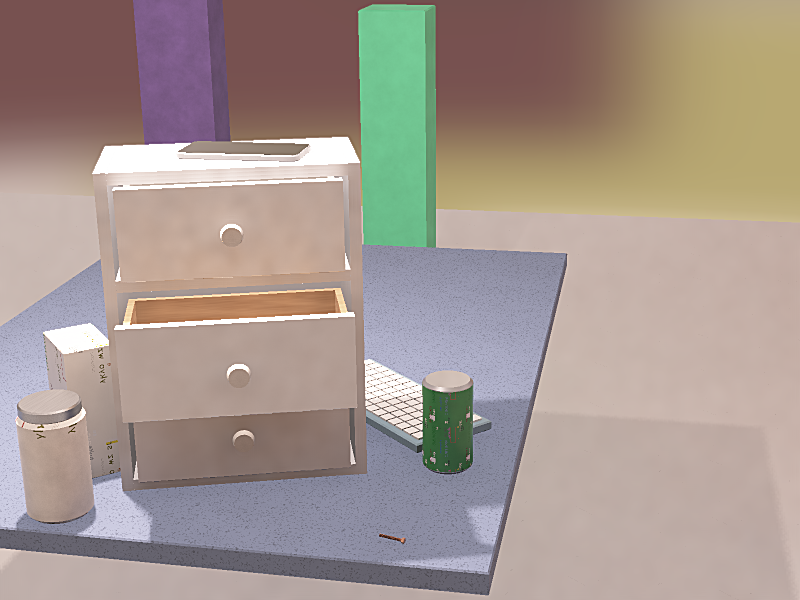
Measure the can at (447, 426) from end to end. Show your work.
Physical size ≈ 13.3 cm
Edge pixels: (447, 370), (447, 473)
Apparent size = 473 − 370 = 103 px
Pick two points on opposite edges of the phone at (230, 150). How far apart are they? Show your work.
Physical size ≈ 15.7 cm
Edge pixels: (180, 149), (306, 152)
Apparent size = √((306 − 180)² + (152 − 149)²) = 126 px
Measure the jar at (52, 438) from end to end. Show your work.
Physical size ≈ 16.1 cm
Edge pixels: (47, 390), (61, 523)
Apparent size = √((61 − 47)² + (523 − 390)²) = 134 px
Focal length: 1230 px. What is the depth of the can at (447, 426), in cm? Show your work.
Depth = focal length × physical size ÷ apparent size = 1230 × 13.3 ÷ 103 = 158.8 cm
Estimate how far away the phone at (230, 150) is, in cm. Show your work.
Depth = focal length × physical size ÷ apparent size = 1230 × 15.7 ÷ 126 = 153.3 cm
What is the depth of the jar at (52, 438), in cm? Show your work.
Depth = focal length × physical size ÷ apparent size = 1230 × 16.1 ÷ 134 = 147.8 cm
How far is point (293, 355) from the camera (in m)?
1.40
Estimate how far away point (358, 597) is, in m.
2.79
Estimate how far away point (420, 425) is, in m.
1.70
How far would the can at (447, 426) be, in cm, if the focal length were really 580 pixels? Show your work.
Depth = focal length × physical size ÷ apparent size = 580 × 13.3 ÷ 103 = 74.9 cm
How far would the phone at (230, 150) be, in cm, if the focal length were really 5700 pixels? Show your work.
Depth = focal length × physical size ÷ apparent size = 5700 × 15.7 ÷ 126 = 710.2 cm
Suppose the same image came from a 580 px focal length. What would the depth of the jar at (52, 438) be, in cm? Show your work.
Depth = focal length × physical size ÷ apparent size = 580 × 16.1 ÷ 134 = 69.7 cm
